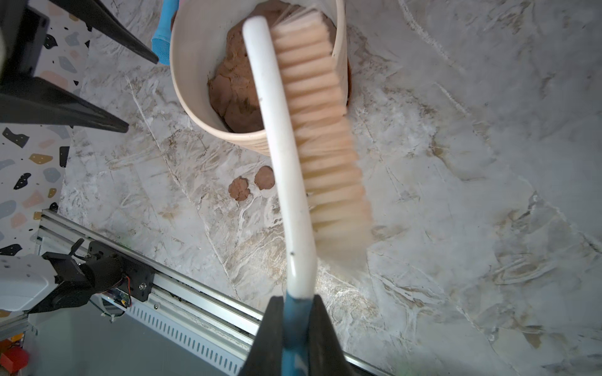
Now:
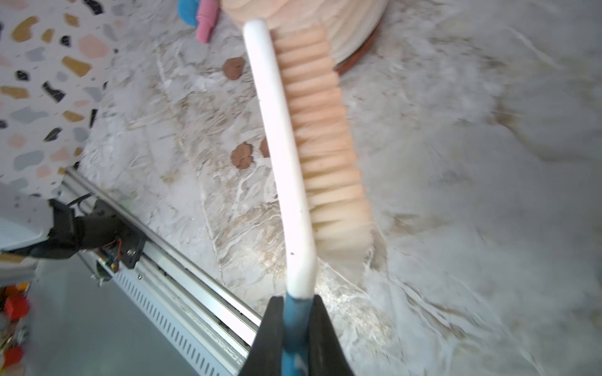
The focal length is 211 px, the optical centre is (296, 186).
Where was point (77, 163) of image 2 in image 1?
[54, 204]
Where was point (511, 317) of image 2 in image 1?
[450, 287]
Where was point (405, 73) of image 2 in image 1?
[367, 116]
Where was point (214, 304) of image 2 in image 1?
[232, 317]
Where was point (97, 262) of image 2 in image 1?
[104, 300]
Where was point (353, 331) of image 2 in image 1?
[349, 316]
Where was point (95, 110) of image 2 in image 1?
[65, 148]
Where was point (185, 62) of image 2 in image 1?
[165, 100]
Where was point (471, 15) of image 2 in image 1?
[410, 71]
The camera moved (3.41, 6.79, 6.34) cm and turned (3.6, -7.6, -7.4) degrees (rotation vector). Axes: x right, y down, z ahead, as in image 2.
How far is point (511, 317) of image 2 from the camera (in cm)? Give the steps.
Match in image 1: (450, 287)
Lens distortion: small, but non-square pixels can throw off triangulation
Depth ≈ 20.2 cm
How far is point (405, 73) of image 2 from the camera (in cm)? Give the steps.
Match in image 1: (367, 116)
Lens distortion: small, but non-square pixels can throw off triangulation
Depth ≈ 27.0 cm
